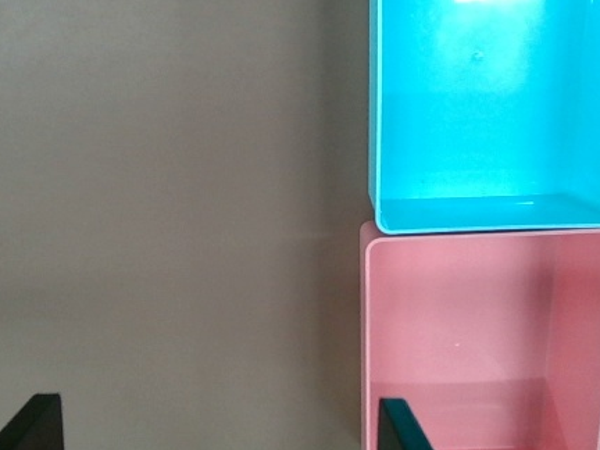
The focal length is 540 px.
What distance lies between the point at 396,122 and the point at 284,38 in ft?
0.49

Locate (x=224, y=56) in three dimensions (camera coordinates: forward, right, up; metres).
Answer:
(0.550, -0.079, 0.176)

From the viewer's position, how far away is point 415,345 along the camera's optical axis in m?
0.65

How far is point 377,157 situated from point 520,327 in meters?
0.30

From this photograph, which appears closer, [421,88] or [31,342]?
[421,88]

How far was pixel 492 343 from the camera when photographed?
2.137ft

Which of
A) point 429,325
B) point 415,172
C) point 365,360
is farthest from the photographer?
point 429,325

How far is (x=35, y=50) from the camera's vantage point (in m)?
0.54

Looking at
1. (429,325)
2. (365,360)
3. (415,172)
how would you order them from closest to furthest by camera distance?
1. (365,360)
2. (415,172)
3. (429,325)

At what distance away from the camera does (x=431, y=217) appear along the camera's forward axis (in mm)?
539

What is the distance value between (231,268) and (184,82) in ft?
0.70

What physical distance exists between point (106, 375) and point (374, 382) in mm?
326

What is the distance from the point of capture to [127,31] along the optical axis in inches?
21.23

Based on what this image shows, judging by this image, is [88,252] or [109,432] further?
[109,432]

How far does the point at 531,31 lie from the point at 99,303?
1.827ft

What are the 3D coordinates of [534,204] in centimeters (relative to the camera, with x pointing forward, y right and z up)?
(57.2, 24.1, 2.1)

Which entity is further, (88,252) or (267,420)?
(267,420)

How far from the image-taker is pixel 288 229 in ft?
1.98

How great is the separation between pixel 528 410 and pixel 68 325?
1.854ft

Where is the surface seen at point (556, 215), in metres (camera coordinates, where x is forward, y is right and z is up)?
(0.533, 0.245, 0.009)

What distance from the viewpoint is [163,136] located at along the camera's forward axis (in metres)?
0.57

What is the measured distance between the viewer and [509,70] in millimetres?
570

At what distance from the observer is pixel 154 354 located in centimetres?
63.7
